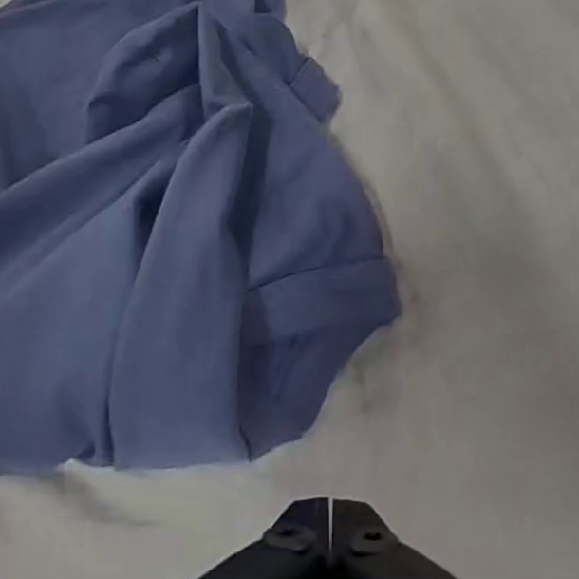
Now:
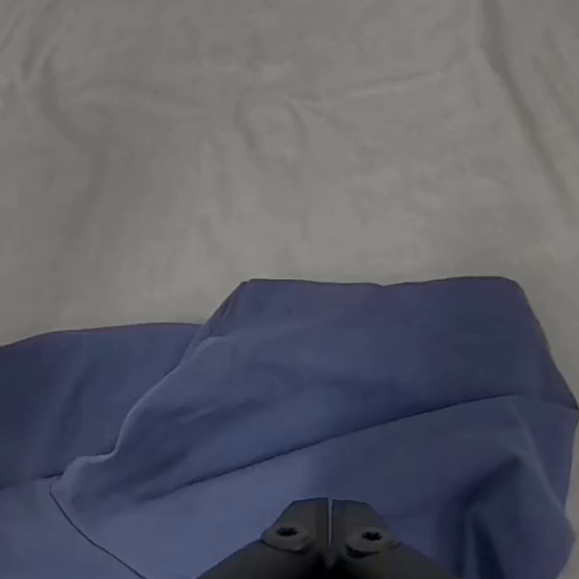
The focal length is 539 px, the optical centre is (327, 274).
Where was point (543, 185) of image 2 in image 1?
[488, 207]
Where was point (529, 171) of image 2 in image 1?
[463, 185]
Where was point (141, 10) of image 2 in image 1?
out of view
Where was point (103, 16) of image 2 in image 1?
out of view
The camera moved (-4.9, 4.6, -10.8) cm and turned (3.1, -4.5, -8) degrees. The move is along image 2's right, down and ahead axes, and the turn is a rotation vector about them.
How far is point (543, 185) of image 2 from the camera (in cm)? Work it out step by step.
In image 1: (488, 207)
Lens distortion: too large to triangulate
Depth by eye: about 28.7 cm
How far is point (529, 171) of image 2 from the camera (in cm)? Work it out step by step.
In image 1: (463, 185)
Lens distortion: too large to triangulate
Depth by eye: about 29.4 cm
